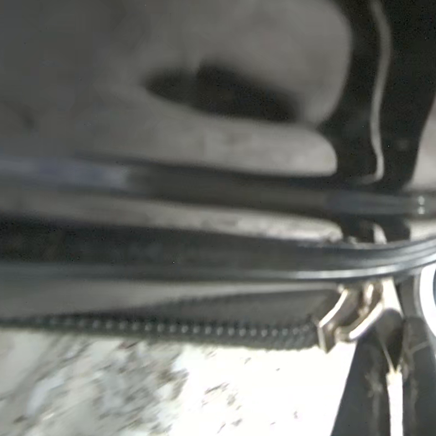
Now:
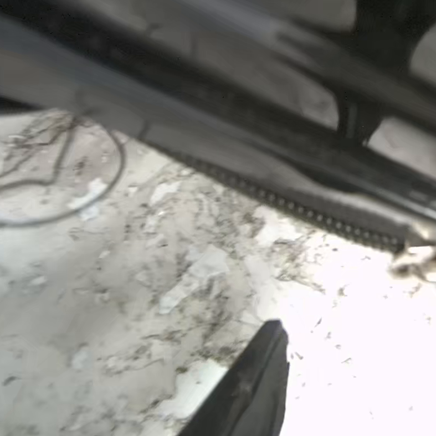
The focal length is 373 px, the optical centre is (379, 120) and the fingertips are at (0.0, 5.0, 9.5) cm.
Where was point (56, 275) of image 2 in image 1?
out of view
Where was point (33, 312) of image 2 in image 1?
out of view
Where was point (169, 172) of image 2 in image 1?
[49, 361]
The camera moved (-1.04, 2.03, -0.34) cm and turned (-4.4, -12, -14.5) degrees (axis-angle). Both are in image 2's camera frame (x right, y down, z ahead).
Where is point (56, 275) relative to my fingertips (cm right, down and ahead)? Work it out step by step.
Match in image 1: out of view, so can't triangulate
Estimated depth ≈ 14.8 cm
Right of the camera ≈ -12.9 cm
Down from the camera ≈ 5.8 cm
From the fingertips = (right, down, depth) - fingertips = (-12.9, 5.8, 14.8) - (0.0, 5.0, 9.5) = (-12.9, 0.8, 5.3) cm
If I closed now, would that point be between the fingertips? no
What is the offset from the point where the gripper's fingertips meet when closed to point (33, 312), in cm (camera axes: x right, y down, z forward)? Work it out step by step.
Match in image 1: out of view, so can't triangulate
Estimated depth ≈ 14.3 cm
Right of the camera ≈ -13.4 cm
Down from the camera ≈ 6.9 cm
From the fingertips = (right, down, depth) - fingertips = (-13.4, 6.9, 14.3) - (0.0, 5.0, 9.5) = (-13.4, 1.9, 4.8) cm
If I closed now, would that point be between the fingertips? no
